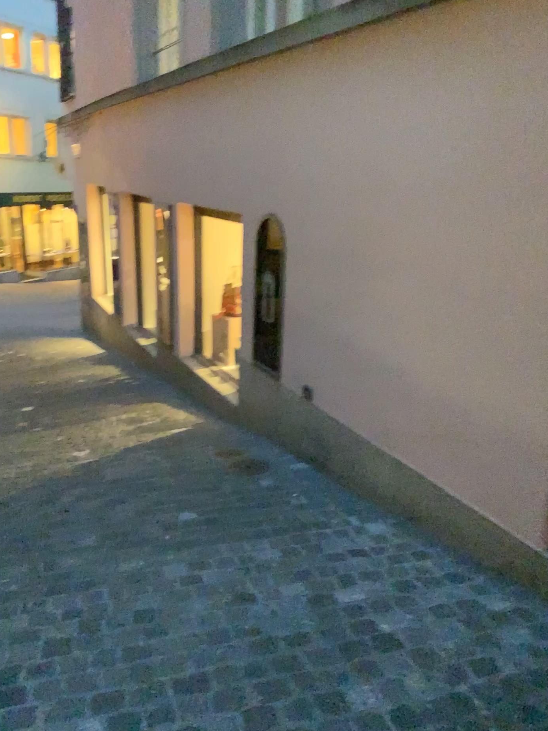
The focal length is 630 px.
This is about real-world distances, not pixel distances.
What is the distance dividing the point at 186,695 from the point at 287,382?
257 cm

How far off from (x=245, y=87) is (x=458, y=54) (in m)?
2.27

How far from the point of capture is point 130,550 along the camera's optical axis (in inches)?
110

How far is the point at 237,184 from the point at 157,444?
204 centimetres

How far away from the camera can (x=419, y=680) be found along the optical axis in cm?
192

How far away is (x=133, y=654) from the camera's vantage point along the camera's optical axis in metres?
2.08

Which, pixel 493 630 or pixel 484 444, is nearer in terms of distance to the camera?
pixel 493 630

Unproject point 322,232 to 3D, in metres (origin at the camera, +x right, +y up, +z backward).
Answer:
(0.28, 0.77, -3.61)

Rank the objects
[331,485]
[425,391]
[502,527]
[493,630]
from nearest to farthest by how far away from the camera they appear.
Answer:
[493,630]
[502,527]
[425,391]
[331,485]

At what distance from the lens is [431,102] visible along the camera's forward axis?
267 centimetres

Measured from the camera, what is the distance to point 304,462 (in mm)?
3960

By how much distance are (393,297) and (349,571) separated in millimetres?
1310

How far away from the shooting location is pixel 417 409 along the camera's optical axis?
3006mm

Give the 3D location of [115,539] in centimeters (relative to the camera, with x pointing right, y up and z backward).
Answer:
(-74, -81, -292)

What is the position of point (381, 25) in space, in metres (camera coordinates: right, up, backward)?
(0.51, 1.62, -2.95)

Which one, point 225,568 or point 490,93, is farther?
point 225,568

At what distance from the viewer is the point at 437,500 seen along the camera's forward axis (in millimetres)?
2920

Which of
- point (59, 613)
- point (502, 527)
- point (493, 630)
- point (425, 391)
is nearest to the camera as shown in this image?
point (493, 630)

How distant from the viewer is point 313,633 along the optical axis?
2.16 metres

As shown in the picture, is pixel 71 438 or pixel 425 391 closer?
pixel 425 391

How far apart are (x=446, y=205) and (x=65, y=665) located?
225 cm

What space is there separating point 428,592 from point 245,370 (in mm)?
2702

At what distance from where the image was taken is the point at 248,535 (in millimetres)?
2931
